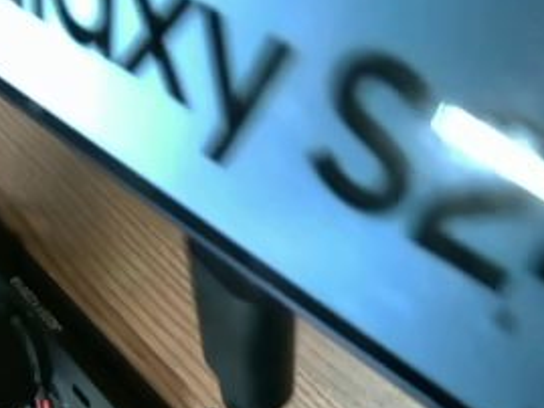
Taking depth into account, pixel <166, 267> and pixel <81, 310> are 0.084 metres apart.
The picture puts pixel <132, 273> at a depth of 0.341 metres.
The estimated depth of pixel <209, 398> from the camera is 0.323 metres.
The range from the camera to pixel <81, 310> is 0.376 metres.
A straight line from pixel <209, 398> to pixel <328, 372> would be 0.078 metres long.
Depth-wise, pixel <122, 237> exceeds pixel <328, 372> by 0.065 metres.
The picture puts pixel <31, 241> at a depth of 0.394 metres.
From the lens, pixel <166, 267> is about 0.322 metres away.
